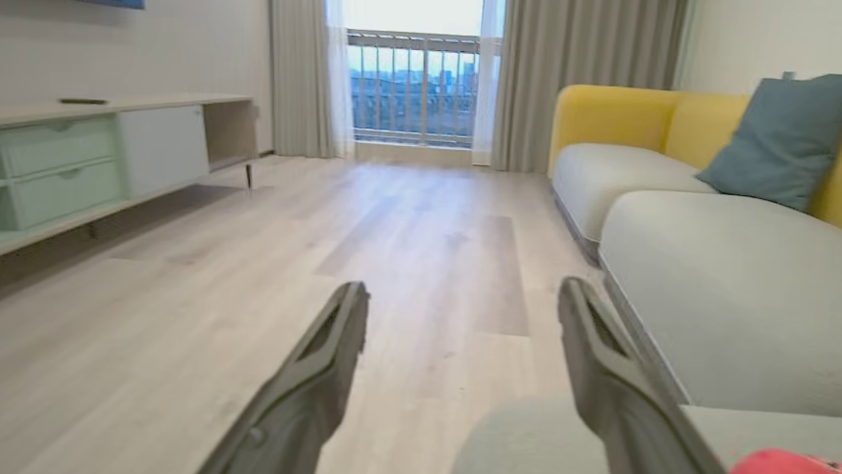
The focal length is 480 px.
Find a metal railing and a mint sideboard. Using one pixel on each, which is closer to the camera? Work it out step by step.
Metal railing: at (413, 66), depth ≈ 389.0 cm
Mint sideboard: at (59, 162), depth ≈ 141.2 cm
Compare the depths: 141.2 < 389.0
Closer to the camera: mint sideboard
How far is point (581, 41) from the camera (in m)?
3.68
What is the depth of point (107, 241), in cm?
179.5
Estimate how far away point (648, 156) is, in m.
2.25
